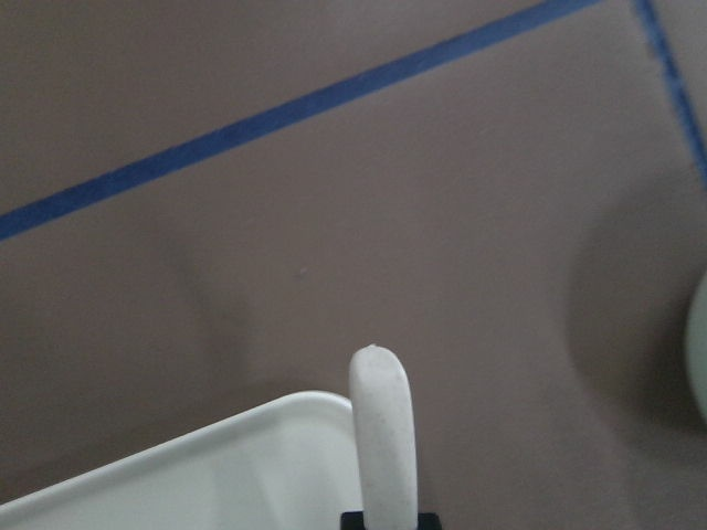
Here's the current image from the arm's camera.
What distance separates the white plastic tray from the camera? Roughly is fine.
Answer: 22 cm, roughly.
